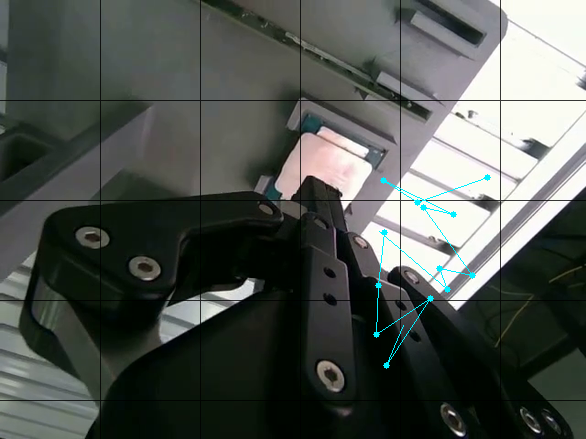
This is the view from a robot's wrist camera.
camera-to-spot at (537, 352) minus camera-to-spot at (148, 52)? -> 1.33m
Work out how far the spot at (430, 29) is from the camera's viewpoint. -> 0.15m
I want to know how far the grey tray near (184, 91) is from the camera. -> 0.19m
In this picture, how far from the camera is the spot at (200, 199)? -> 0.10m
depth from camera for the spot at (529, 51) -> 0.18m
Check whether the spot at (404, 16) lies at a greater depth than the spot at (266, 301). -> Yes
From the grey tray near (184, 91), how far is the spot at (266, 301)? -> 0.15m
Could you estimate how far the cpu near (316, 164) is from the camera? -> 0.19m
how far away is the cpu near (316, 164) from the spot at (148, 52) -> 0.10m
